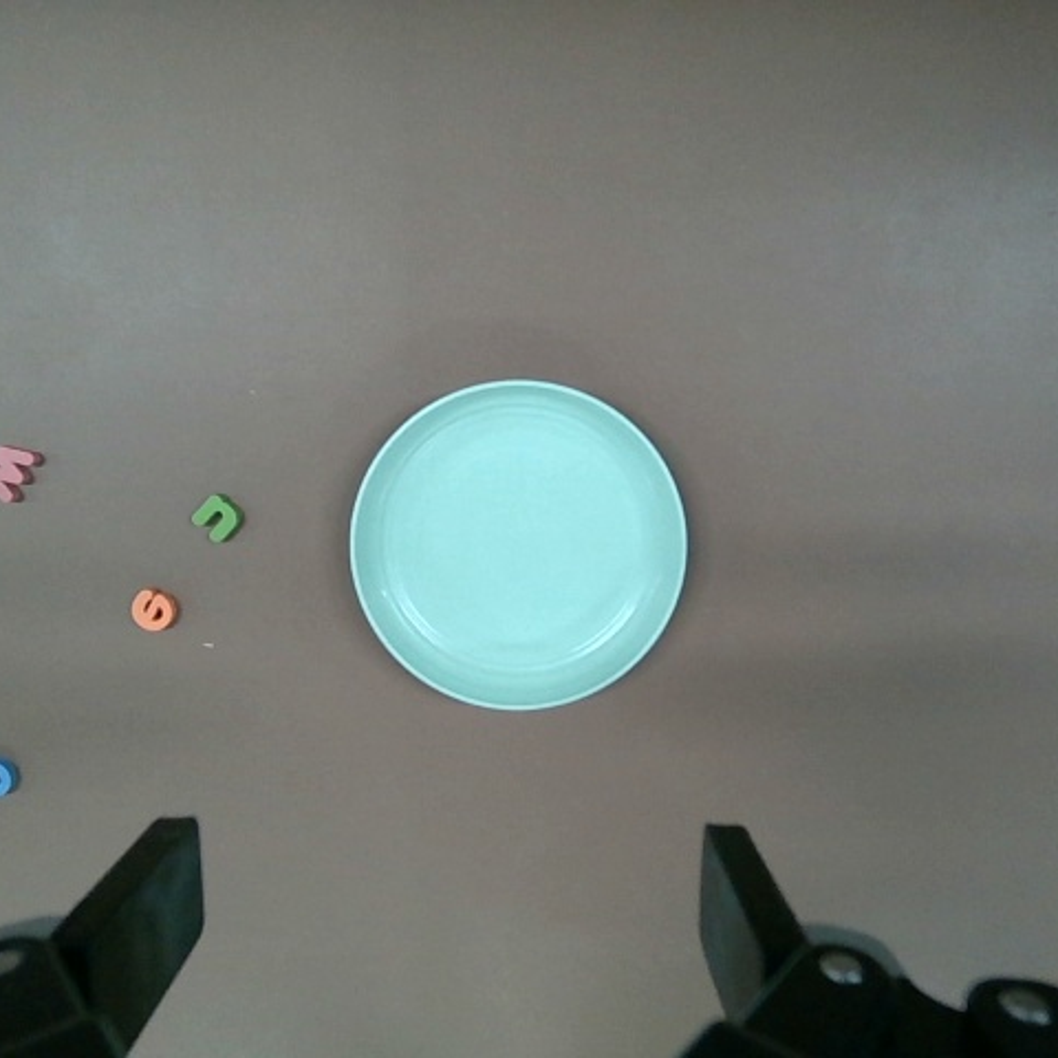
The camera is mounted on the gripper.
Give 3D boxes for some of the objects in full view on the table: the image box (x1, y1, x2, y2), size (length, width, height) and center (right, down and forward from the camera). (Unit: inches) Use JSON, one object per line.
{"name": "turquoise plate", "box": [350, 381, 688, 710], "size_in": [7.6, 7.6, 0.8], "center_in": [-0.2, 0.4, 20.4]}

